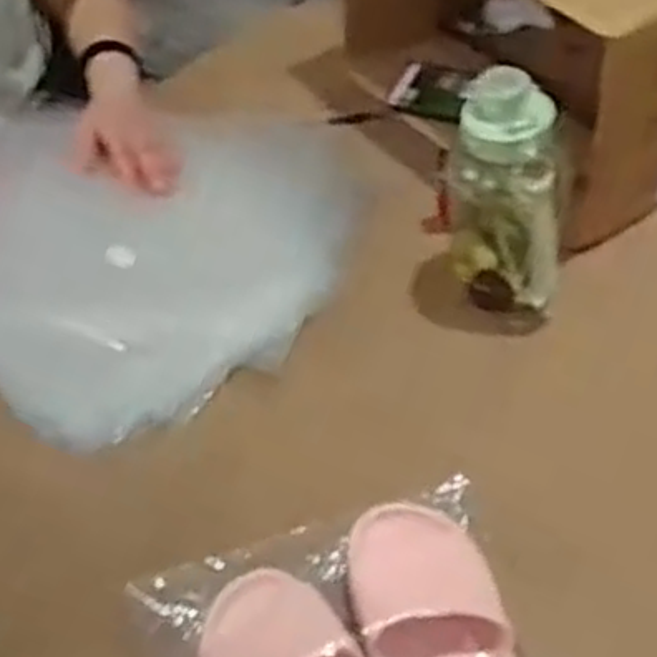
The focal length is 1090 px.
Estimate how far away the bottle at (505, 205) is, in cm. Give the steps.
Edges: (513, 66), (496, 311)
Physical size ≈ 21.5 cm
Apparent size = √((513 - 496)² + (311 - 66)²) = 246 px
Distance from the camera = focal length × physical size / apparent size = 1090 × 21.5 / 246 = 95.3 cm
